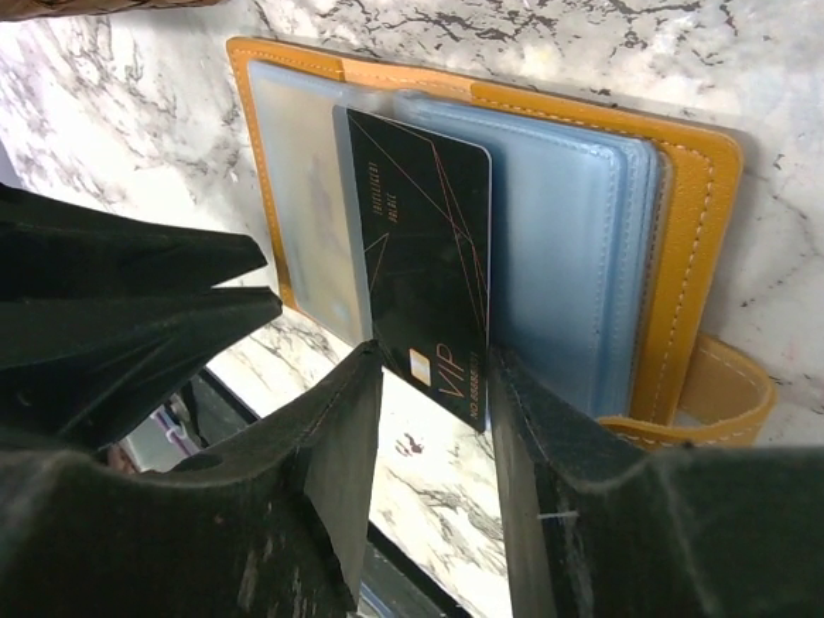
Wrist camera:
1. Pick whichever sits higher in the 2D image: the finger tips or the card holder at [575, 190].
the card holder at [575, 190]
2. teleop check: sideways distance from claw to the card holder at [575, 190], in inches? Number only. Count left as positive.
-1.1
